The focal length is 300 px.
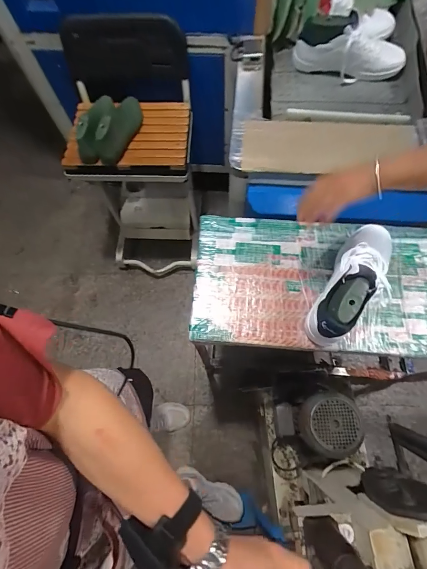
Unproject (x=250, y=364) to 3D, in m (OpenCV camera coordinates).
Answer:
(0.158, 0.344, 1.298)

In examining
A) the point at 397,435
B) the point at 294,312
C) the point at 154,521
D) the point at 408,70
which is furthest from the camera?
the point at 408,70

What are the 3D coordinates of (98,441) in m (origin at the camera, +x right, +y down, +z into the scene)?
(-0.116, 0.160, 0.308)

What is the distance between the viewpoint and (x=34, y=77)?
1.024 metres

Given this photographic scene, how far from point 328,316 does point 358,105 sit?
0.737 m

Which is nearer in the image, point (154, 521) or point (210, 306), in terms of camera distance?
point (154, 521)

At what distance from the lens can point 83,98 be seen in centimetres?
103.5

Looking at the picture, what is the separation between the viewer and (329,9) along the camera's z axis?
0.840 metres

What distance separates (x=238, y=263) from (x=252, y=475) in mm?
1007

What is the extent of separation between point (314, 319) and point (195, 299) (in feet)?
0.865

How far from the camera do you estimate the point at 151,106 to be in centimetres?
102.0

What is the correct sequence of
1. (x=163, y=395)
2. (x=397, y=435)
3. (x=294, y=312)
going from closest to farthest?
(x=294, y=312)
(x=397, y=435)
(x=163, y=395)

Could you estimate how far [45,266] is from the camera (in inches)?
67.19

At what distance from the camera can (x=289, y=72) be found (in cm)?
94.7

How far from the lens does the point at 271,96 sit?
91.6 cm

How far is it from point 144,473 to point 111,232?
132.9cm

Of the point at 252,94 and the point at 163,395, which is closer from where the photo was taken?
the point at 252,94

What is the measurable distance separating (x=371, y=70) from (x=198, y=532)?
1135mm

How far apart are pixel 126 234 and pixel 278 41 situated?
950 mm

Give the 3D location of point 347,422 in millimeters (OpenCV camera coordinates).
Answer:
(362, 373, 819)

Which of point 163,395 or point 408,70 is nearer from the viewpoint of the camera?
point 408,70

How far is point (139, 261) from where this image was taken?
147.3cm

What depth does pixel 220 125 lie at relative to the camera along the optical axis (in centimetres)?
130.8
